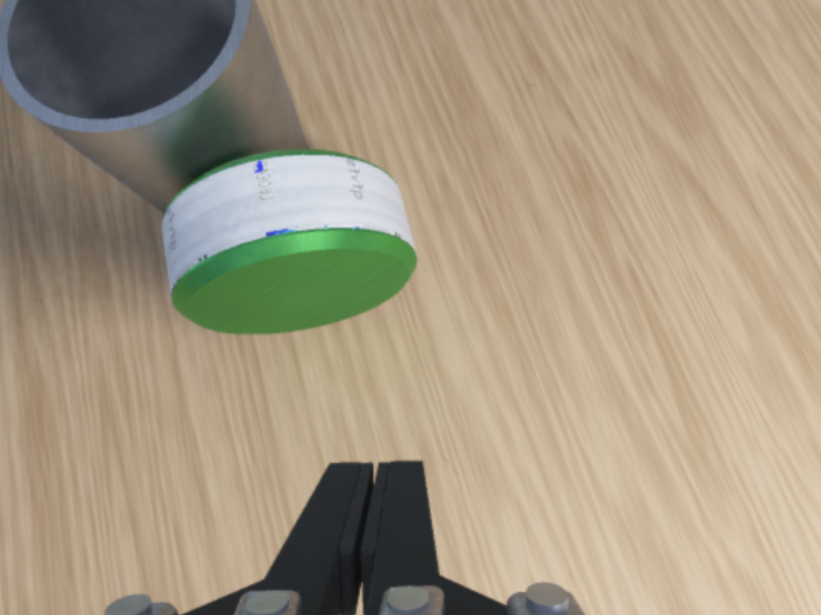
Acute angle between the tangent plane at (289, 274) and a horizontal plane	90 deg
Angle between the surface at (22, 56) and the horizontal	89 deg
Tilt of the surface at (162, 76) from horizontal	86 deg
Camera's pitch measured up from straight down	17 deg
